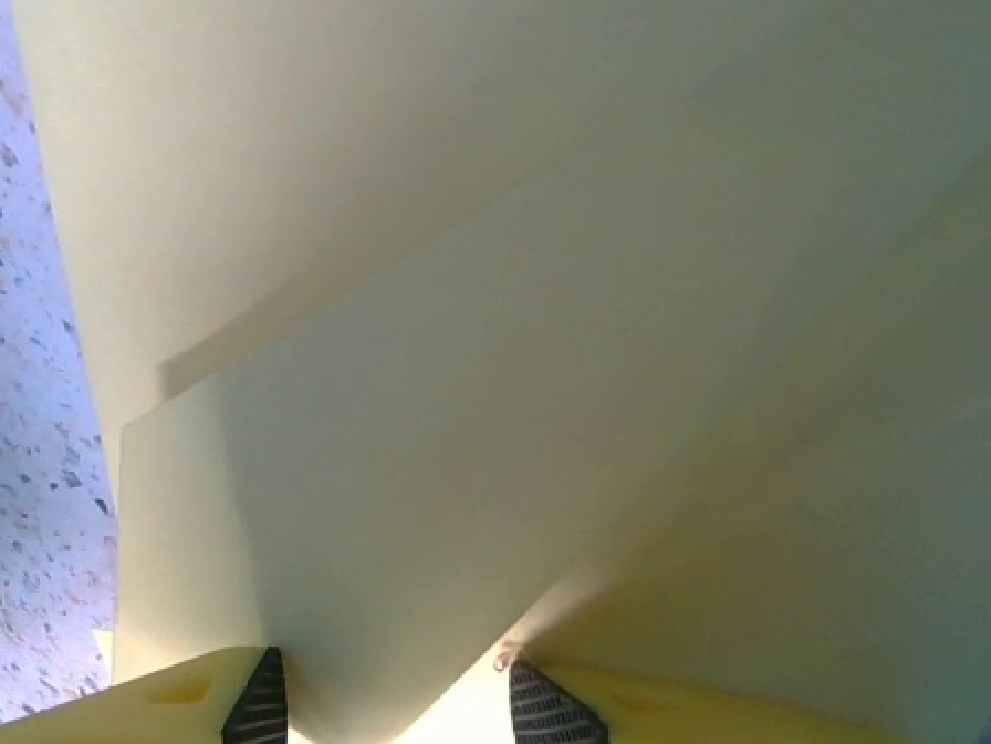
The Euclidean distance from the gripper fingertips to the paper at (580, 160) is 5.9 cm.
